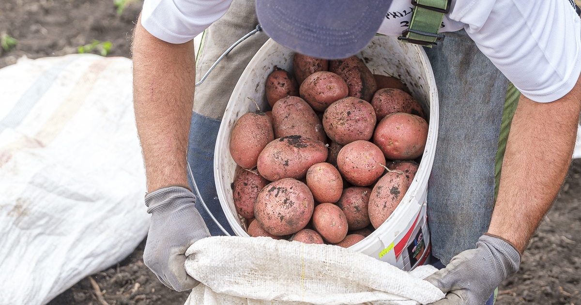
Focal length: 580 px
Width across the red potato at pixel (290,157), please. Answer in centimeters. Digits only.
6.2
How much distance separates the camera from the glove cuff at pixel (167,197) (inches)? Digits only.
30.9
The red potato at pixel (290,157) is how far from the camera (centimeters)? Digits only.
81.2
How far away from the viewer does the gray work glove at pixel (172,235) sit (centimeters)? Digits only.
75.2
